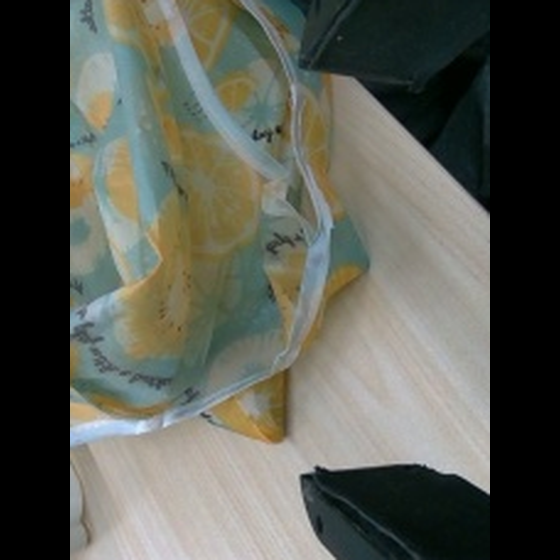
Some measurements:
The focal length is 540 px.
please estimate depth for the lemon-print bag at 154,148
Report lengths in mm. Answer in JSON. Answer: {"value_mm": 138}
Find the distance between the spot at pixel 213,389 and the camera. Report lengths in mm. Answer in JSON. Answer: {"value_mm": 197}
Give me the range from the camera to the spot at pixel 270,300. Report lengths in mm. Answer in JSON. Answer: {"value_mm": 199}
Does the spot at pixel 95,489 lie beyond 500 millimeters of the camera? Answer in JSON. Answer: {"value": false}
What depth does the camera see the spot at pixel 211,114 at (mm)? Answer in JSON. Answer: {"value_mm": 196}
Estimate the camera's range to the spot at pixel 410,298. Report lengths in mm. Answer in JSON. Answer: {"value_mm": 185}
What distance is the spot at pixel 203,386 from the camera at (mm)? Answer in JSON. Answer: {"value_mm": 197}
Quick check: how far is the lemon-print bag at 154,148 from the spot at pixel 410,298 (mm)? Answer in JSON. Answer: {"value_mm": 98}
